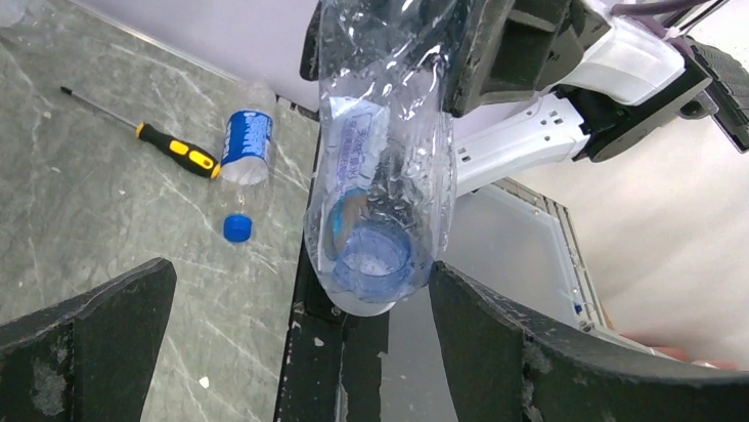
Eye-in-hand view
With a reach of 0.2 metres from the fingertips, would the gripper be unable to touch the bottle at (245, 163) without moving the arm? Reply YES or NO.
YES
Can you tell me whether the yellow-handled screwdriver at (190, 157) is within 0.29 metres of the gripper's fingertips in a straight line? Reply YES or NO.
NO
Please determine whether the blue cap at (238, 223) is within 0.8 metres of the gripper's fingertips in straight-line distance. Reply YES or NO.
YES
